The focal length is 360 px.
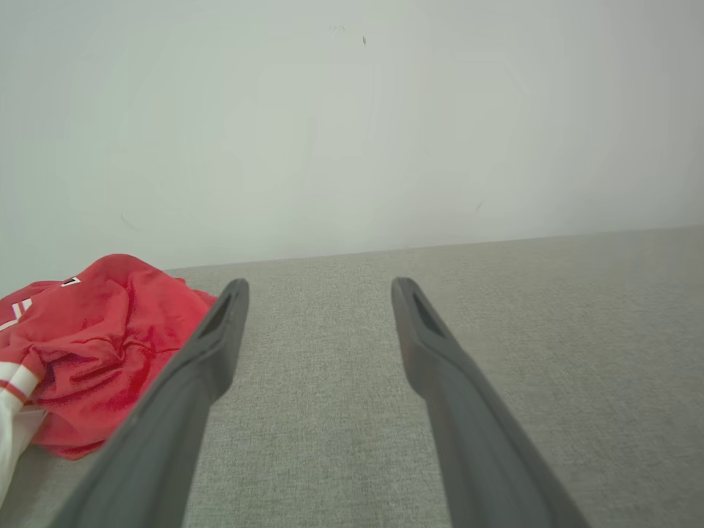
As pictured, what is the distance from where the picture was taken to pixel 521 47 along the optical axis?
20.73 inches

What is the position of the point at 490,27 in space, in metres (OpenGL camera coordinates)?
(0.187, 0.323, -0.512)

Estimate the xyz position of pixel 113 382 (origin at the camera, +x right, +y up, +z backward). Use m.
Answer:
(-0.149, -0.074, -0.204)

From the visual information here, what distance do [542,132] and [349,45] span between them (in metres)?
0.318

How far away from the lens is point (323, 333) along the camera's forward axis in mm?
291

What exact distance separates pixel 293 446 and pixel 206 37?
525mm

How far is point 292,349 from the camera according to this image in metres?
0.276

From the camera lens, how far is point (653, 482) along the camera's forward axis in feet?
0.608

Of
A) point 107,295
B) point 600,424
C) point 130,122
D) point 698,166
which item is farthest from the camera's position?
point 698,166

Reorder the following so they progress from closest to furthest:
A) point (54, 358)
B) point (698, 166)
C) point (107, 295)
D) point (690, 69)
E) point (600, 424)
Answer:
point (54, 358)
point (600, 424)
point (107, 295)
point (690, 69)
point (698, 166)

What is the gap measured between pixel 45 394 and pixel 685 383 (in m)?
0.398

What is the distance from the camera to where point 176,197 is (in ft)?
1.813

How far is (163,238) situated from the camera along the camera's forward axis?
1.894ft

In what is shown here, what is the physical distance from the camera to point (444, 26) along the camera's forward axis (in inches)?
19.91

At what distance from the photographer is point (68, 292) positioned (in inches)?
9.30

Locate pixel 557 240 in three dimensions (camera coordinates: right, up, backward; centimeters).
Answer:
(24.8, 2.9, -45.9)

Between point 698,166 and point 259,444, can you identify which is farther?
point 698,166

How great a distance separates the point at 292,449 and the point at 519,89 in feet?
1.881

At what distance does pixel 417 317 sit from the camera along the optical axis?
0.097 metres

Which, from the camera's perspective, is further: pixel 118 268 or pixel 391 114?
pixel 391 114

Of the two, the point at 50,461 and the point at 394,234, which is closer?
the point at 50,461

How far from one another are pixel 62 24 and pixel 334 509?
2.151 ft

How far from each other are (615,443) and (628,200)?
0.578 metres
